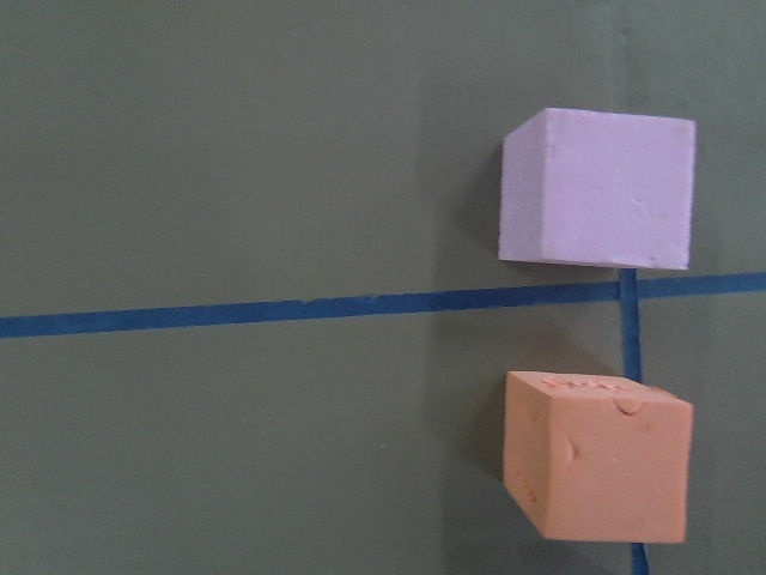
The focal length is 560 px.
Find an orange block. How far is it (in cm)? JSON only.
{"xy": [596, 446], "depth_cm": 22.1}
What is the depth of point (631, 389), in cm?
24.6
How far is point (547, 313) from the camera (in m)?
0.285
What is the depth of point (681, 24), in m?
0.282
